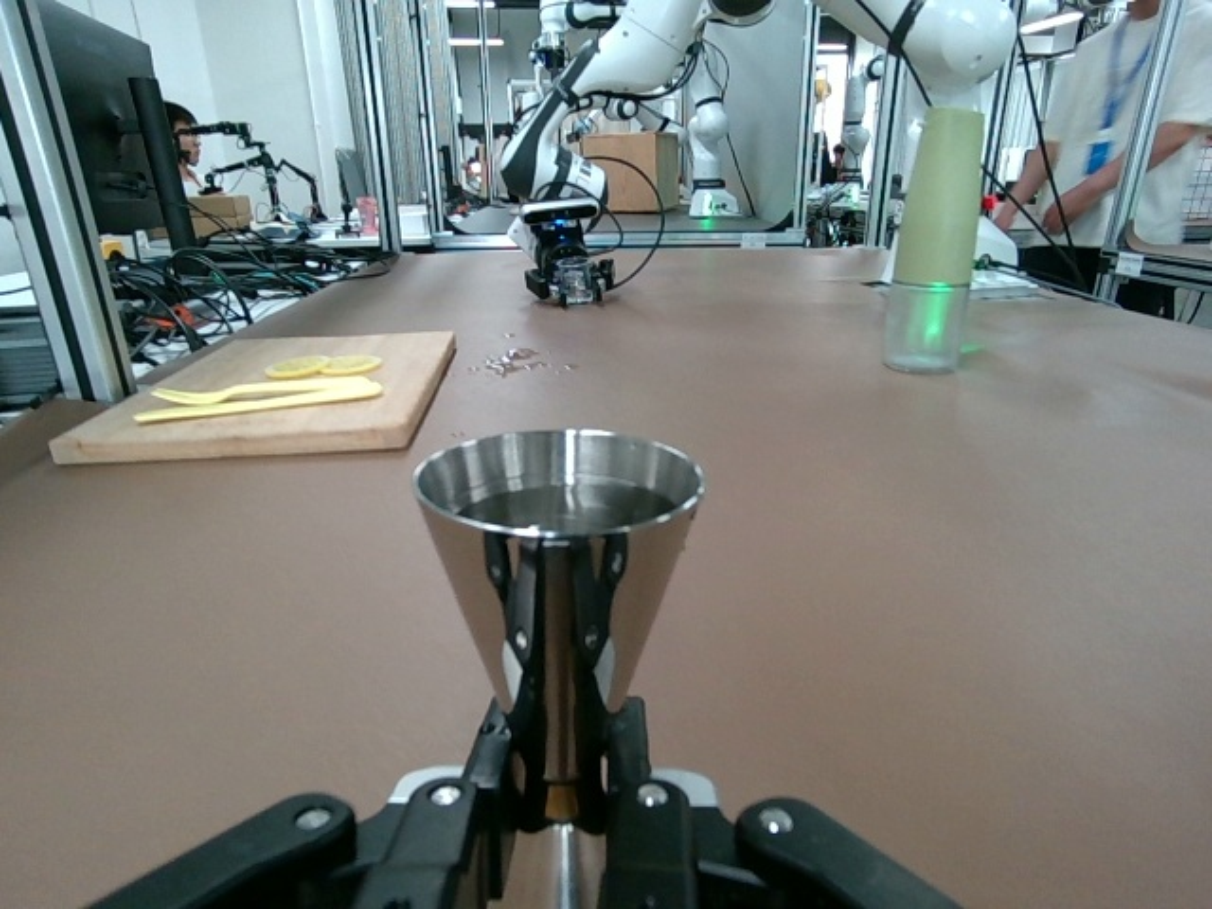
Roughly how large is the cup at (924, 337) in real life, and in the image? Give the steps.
True size ≈ 8.0 cm
Edges: (923, 371), (928, 286)
Size in pixels = sqrt((928 - 923)^2 + (371 - 286)^2) = 85 px
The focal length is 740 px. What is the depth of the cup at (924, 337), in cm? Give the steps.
Depth = focal length * true size / size in pixels = 740 * 8.0 / 85 = 69.6 cm
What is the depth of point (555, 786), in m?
0.13
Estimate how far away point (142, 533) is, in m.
0.41
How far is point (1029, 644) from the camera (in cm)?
30.3
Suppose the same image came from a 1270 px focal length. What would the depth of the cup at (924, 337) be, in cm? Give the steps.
Depth = focal length * true size / size in pixels = 1270 * 8.0 / 85 = 119.5 cm
